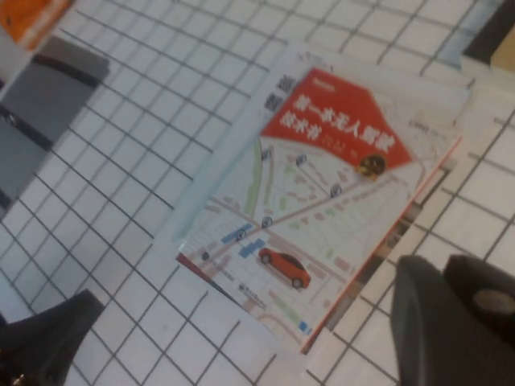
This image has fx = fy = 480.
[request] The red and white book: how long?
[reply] 26.1 cm
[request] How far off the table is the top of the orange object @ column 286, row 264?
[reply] 1.9 cm
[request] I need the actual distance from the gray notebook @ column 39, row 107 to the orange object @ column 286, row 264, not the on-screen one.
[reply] 49.7 cm
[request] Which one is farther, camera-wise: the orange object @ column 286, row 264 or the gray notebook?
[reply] The gray notebook
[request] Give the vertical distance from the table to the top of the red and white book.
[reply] 2.1 cm
